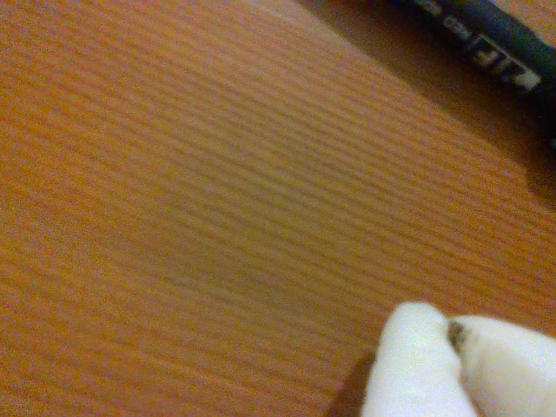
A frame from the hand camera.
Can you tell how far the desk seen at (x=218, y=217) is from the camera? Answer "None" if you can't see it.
Roughly 7.4 centimetres.
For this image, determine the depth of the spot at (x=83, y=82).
Roughly 7.5 centimetres.
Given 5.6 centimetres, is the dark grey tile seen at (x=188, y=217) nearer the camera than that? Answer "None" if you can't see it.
None
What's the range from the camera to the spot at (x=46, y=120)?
Roughly 7.2 centimetres.
